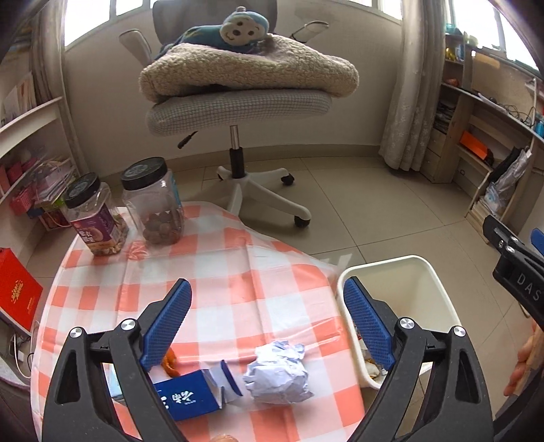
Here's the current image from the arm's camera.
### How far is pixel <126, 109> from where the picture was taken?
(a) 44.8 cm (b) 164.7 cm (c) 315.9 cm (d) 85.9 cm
(d) 85.9 cm

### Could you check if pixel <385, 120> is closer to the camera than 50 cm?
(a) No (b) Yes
(a) No

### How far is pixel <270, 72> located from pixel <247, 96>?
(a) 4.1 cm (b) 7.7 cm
(b) 7.7 cm

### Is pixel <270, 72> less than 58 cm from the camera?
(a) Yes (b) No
(a) Yes

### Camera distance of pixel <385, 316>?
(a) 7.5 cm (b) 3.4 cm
(a) 7.5 cm

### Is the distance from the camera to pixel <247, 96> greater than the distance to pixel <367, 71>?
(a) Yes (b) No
(b) No

